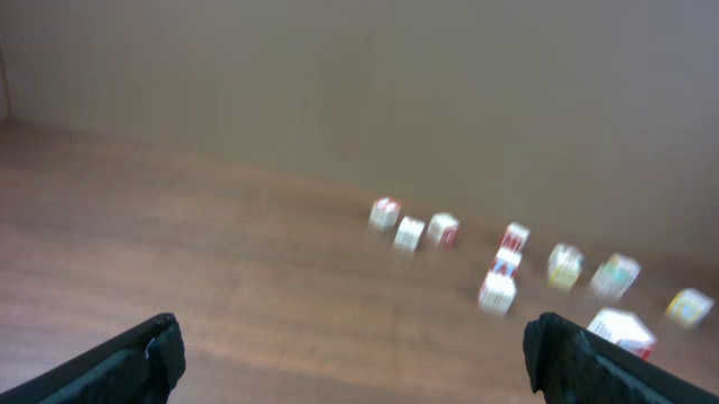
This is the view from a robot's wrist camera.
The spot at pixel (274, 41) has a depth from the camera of 54 cm.
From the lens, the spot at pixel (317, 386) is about 29 cm away.
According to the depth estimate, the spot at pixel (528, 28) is 52 cm from the camera.
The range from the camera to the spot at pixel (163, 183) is 51 cm.
